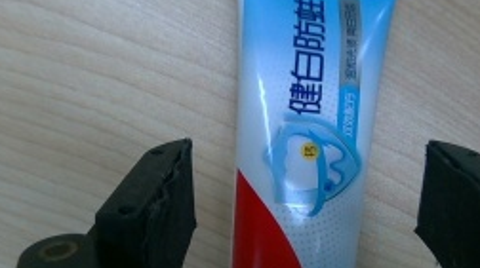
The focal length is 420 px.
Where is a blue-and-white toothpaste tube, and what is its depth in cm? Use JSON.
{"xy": [315, 0], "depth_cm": 14.0}
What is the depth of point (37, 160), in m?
0.14
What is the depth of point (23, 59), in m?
0.14
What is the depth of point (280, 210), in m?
0.12
